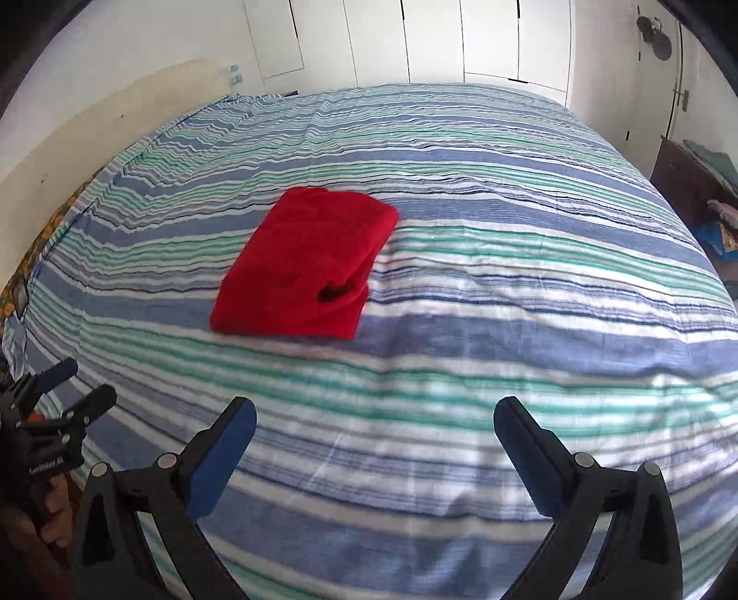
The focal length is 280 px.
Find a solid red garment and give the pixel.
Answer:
(302, 267)

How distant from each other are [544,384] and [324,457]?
0.658 ft

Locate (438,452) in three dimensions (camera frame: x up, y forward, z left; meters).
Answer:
(-0.107, 0.199, -0.051)

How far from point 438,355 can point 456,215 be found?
8.25 inches

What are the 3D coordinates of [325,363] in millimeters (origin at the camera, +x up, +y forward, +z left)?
(-45, 257, 44)

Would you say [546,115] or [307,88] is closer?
[546,115]

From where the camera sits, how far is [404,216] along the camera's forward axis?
0.368m

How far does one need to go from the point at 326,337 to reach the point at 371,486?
14.5 cm

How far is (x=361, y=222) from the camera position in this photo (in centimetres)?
34.8

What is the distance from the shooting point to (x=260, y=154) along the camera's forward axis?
61.9 cm

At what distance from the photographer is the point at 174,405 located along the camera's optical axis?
24.3cm

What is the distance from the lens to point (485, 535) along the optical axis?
152 millimetres

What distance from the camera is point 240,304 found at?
0.295 metres

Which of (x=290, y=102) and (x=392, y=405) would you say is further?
(x=290, y=102)

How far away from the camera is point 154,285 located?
1.219ft

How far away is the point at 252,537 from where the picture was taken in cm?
16.4

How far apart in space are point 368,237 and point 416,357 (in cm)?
16.1

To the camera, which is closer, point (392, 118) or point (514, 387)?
point (514, 387)

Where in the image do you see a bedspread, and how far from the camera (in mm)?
[507, 323], 257 mm
